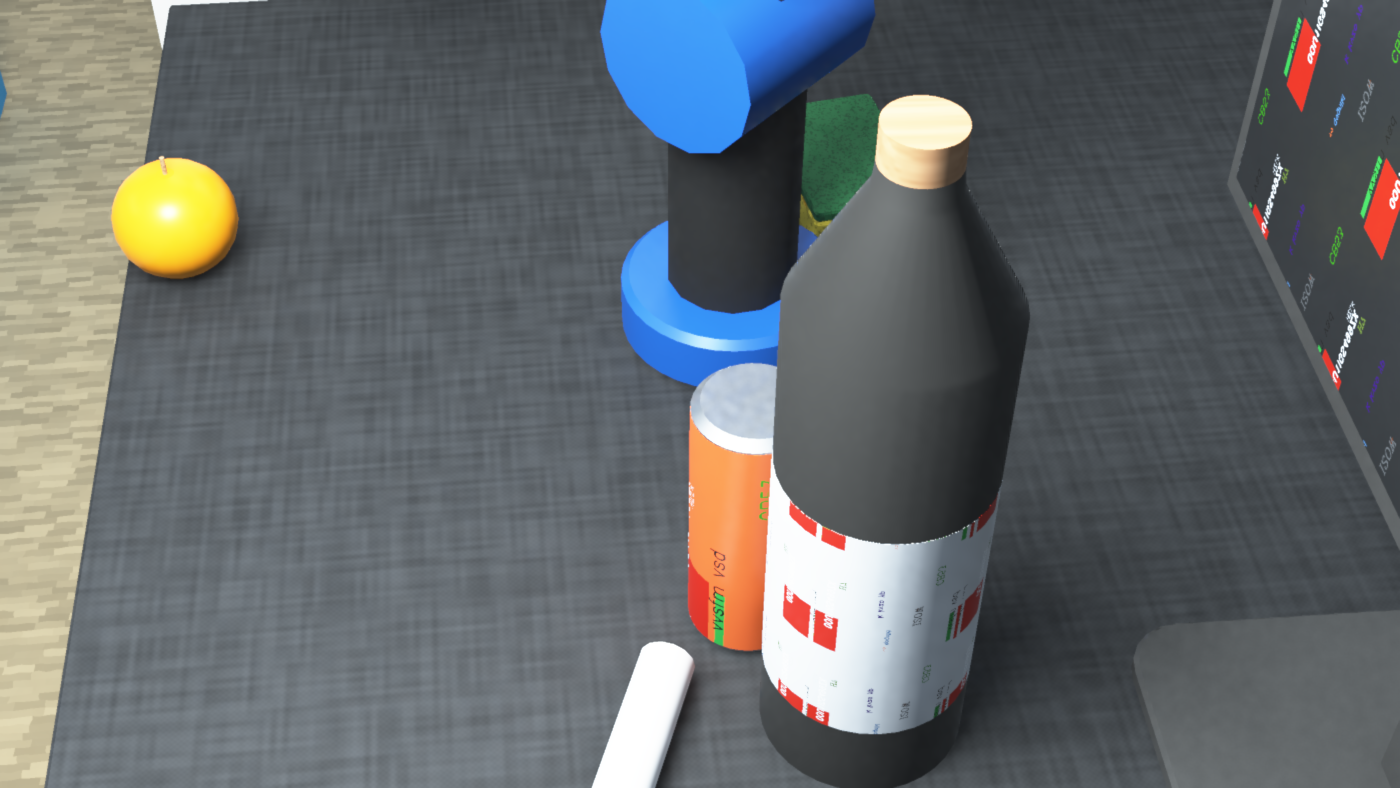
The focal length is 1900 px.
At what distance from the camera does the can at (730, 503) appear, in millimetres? 783
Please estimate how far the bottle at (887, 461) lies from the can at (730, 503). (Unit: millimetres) 133
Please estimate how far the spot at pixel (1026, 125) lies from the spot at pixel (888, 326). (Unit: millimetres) 547
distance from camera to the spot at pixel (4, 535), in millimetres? 1910
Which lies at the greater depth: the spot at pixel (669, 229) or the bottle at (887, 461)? spot at pixel (669, 229)
